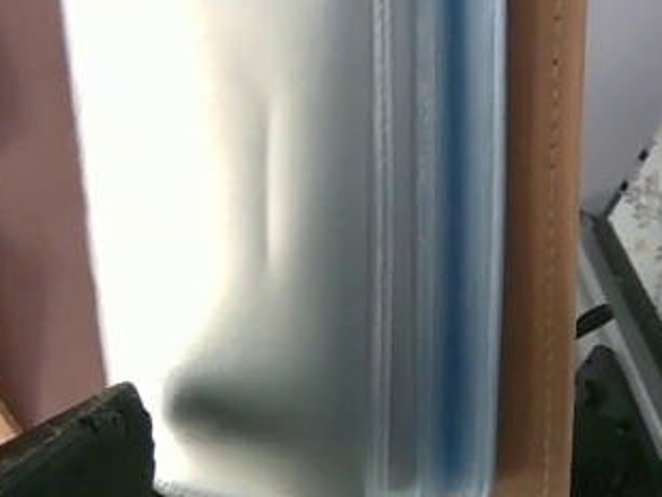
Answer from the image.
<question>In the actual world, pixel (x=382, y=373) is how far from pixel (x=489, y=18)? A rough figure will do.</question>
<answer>5 cm.</answer>
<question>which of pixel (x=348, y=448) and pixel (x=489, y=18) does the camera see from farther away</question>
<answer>Pixel (x=348, y=448).</answer>
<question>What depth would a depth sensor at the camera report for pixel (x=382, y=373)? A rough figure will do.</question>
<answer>14 cm.</answer>
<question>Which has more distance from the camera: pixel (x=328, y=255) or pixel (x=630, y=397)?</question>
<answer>Pixel (x=630, y=397).</answer>
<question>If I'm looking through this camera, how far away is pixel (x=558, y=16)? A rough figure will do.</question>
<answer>12 cm.</answer>
